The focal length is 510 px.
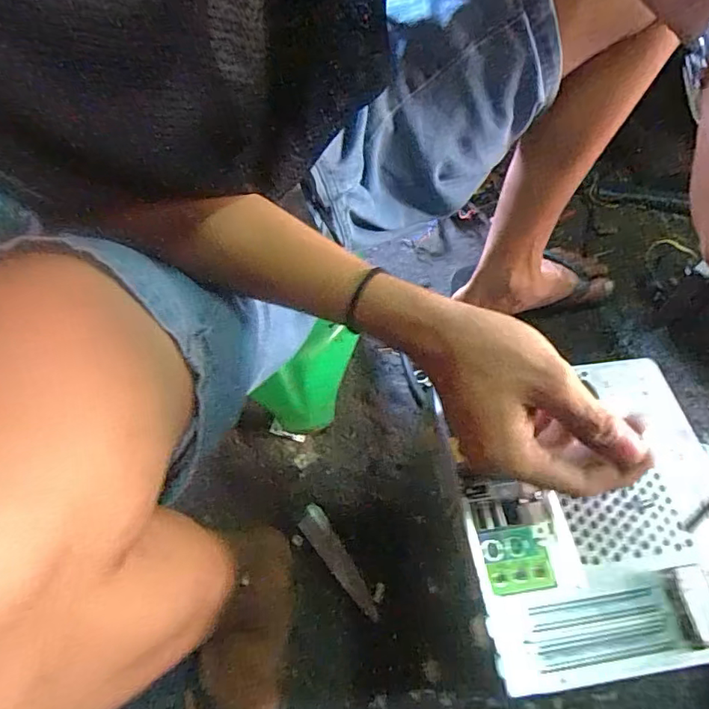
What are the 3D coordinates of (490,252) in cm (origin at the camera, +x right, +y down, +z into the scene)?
(16.8, -12.6, 63.3)

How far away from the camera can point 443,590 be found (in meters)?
0.579

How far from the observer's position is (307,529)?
1.950 ft

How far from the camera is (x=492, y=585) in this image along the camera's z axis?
1.013 ft

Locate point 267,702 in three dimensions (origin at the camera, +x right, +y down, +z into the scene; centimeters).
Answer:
(-8.0, 32.0, 47.2)

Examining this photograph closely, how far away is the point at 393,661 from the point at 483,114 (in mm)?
552

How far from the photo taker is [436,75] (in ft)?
1.481

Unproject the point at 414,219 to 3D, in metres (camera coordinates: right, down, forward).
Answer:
(0.063, -0.141, 0.539)

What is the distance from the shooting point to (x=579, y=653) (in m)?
0.291

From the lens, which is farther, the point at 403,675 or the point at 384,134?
the point at 403,675

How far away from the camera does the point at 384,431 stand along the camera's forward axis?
2.162 feet

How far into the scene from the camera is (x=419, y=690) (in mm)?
528

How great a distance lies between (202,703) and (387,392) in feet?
1.284

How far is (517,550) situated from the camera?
31.9cm

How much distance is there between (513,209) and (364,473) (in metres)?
0.362

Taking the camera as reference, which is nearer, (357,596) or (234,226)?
(234,226)

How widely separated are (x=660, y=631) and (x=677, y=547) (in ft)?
0.175

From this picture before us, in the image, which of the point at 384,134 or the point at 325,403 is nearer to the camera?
the point at 384,134

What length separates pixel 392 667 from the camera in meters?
0.537

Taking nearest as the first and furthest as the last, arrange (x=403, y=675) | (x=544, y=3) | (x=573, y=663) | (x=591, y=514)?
(x=573, y=663) → (x=591, y=514) → (x=544, y=3) → (x=403, y=675)

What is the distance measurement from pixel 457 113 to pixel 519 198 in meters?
0.163

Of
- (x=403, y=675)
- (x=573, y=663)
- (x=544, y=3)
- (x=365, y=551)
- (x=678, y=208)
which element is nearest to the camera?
(x=573, y=663)

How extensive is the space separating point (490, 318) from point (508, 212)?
0.381 m
